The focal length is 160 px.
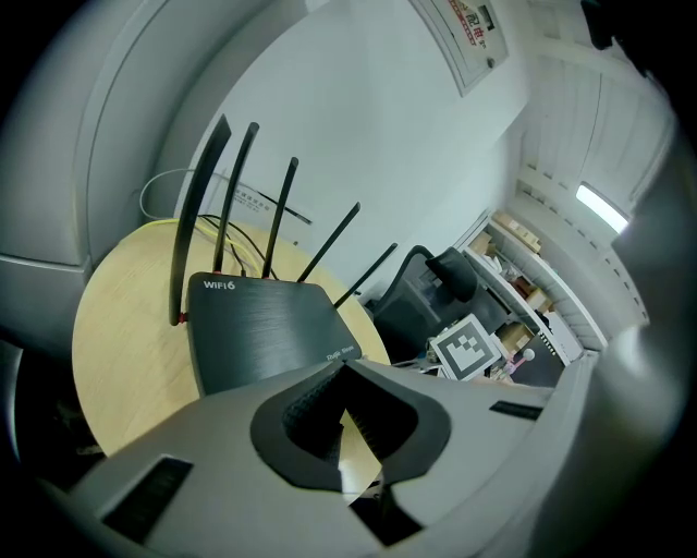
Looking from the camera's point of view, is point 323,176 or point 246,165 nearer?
point 246,165

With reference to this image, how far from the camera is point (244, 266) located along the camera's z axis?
0.296m

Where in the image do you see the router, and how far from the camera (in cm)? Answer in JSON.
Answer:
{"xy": [261, 325], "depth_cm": 18.9}

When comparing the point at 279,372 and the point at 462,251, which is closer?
the point at 279,372

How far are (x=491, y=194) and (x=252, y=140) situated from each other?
2179mm

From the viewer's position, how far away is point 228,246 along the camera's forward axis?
293 millimetres

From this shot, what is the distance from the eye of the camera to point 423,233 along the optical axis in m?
0.978

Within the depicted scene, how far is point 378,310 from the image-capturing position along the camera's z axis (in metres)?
0.877

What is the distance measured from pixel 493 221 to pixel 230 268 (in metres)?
2.272

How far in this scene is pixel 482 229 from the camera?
60.19 inches

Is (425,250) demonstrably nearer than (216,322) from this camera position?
No

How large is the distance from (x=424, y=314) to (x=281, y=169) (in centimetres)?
95.6

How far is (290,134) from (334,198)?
0.244 meters

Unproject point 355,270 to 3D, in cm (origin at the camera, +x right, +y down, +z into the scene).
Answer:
(4.5, -2.6, 84.7)

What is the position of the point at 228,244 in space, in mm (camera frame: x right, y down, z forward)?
(-247, -65, 296)

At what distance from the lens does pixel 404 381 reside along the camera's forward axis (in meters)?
0.069

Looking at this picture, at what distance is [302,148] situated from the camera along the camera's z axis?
0.378m

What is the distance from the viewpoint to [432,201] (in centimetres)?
74.0
